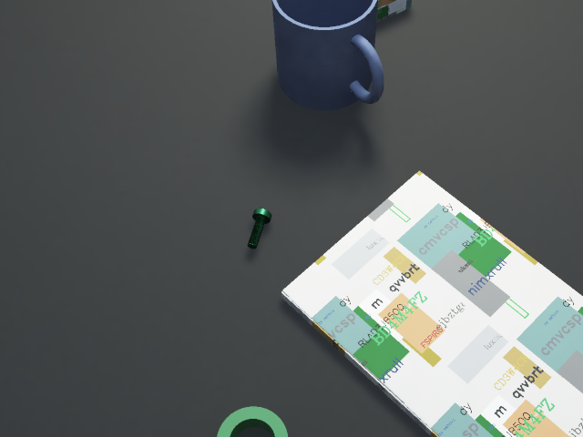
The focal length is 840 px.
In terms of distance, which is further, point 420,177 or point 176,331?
point 420,177

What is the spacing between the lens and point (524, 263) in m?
0.652

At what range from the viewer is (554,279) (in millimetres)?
644

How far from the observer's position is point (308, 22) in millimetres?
771

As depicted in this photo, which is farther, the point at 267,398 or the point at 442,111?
the point at 442,111

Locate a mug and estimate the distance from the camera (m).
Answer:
(327, 53), 0.687 m

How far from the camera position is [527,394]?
0.597 meters

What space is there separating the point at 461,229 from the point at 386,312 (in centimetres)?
9.5

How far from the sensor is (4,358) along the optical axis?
0.638 metres

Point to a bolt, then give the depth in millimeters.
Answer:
[259, 226], 678 millimeters

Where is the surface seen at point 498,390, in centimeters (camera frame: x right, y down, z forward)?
(14.8, 12.2, 60.0)

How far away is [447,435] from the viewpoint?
58.4 centimetres

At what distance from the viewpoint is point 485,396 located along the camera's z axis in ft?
1.961

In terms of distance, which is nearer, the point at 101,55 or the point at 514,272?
the point at 514,272

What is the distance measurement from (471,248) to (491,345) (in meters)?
0.082

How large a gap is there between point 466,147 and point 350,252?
150 millimetres

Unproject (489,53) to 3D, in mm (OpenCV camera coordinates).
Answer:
(183, -153, 779)

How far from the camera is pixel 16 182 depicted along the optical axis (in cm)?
72.2

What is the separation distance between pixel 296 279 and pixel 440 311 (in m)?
0.112
